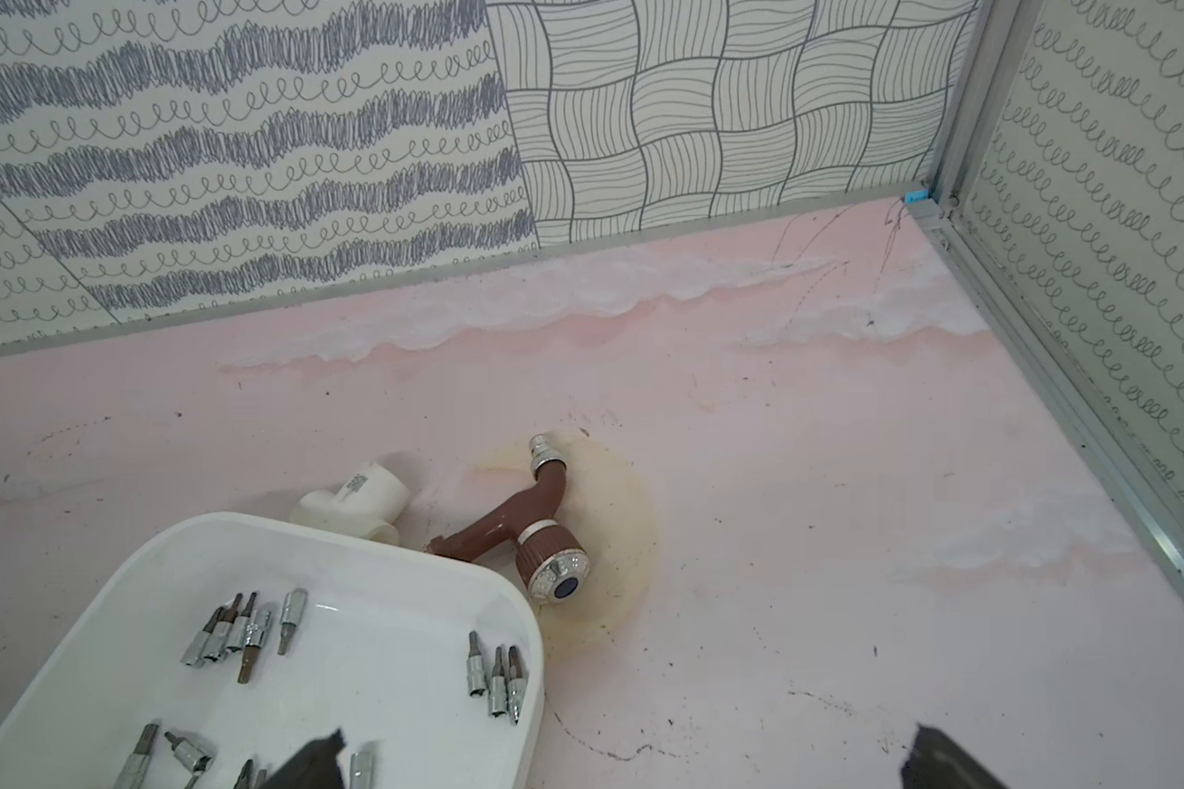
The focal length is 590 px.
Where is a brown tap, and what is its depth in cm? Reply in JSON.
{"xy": [551, 558], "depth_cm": 32.7}
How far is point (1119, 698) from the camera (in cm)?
29.5
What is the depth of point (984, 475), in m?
0.373
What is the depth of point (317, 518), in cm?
36.2
